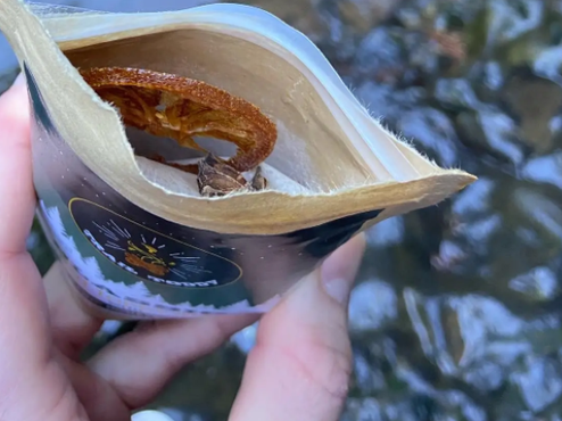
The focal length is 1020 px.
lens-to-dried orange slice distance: 22.3 centimeters.
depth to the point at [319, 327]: 26.1 centimeters.
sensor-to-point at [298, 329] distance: 25.9 centimeters.
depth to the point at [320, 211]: 19.1 centimeters.
